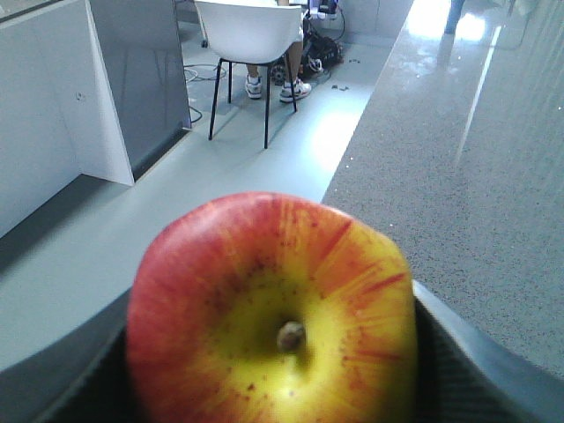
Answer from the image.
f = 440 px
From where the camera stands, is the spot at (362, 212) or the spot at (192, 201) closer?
spot at (362, 212)
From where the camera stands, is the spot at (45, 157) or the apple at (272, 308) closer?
apple at (272, 308)
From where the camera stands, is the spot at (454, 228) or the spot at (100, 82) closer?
spot at (454, 228)
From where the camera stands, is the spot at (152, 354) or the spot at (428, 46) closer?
spot at (152, 354)
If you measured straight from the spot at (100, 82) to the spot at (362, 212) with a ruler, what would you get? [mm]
1579
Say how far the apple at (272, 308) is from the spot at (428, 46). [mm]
1580
